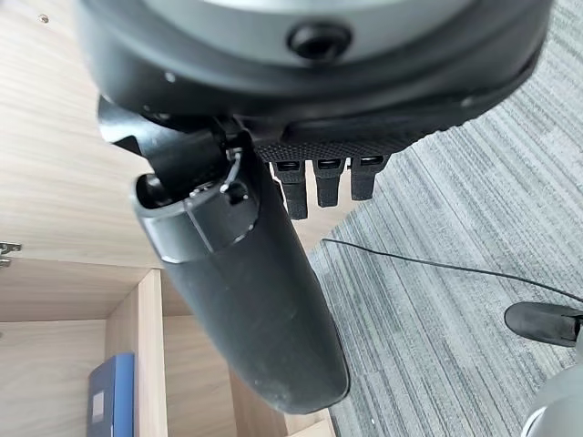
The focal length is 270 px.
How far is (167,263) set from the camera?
2.63 inches

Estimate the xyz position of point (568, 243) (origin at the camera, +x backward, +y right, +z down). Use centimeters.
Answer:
(-49.8, 50.5, 3.1)

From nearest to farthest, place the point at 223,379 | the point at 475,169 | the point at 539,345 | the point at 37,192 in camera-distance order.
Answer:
the point at 37,192 < the point at 539,345 < the point at 475,169 < the point at 223,379

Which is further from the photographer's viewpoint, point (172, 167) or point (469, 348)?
point (469, 348)

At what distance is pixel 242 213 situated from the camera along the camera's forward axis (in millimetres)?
64

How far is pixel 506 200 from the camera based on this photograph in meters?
0.574

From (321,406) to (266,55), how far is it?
100 mm

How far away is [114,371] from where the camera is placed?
1.867 feet

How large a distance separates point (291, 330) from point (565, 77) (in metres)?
0.786

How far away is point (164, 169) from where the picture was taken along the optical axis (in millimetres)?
63

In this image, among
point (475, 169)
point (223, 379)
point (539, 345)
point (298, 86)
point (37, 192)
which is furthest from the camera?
point (223, 379)

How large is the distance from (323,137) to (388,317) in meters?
0.712

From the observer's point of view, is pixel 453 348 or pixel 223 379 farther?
pixel 223 379

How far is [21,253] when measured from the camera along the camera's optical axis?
458mm

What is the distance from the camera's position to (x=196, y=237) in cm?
6.2

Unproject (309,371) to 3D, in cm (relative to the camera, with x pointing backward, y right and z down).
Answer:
(-8.4, 0.6, 4.4)

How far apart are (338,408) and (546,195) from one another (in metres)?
0.686

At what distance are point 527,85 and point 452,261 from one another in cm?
40.5

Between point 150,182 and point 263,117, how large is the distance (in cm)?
3.1

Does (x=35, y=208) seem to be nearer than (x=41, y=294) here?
Yes

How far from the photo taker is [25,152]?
35.5cm

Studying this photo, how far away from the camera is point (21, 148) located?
35.0 centimetres

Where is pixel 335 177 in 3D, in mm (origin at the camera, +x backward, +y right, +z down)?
(-142, 23, -26)
